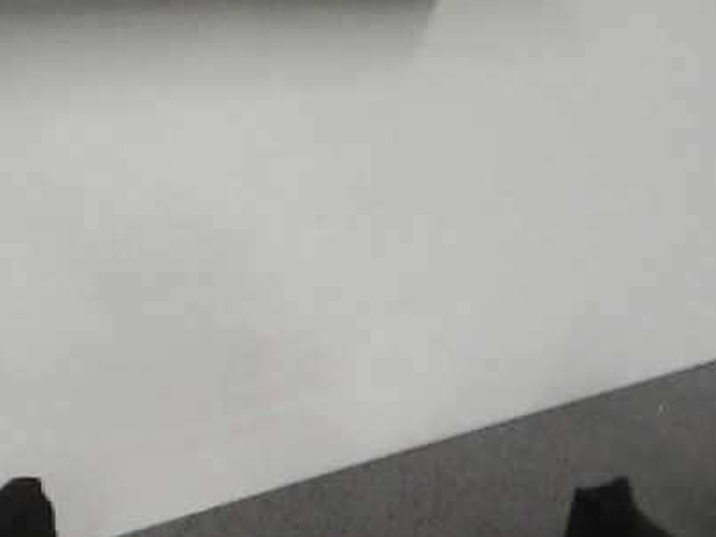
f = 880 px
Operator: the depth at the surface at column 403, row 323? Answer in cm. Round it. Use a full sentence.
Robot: From where the picture was taken, the surface at column 403, row 323 is about 50 centimeters away.
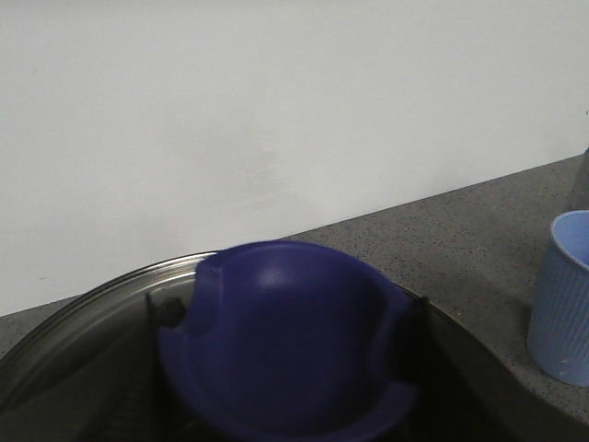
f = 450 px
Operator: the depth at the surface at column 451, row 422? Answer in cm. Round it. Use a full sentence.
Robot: From where the picture was taken, the surface at column 451, row 422 is about 8 centimeters away.
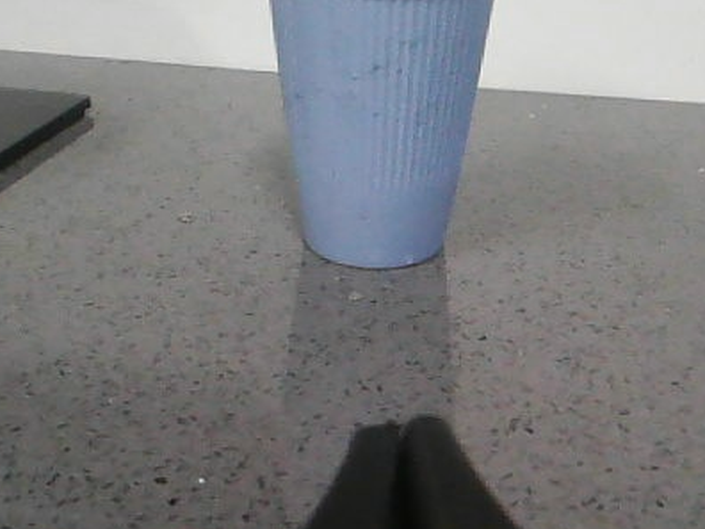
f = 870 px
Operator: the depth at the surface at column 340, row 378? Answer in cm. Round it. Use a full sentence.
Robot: From where the picture was taken, the surface at column 340, row 378 is about 27 centimeters away.
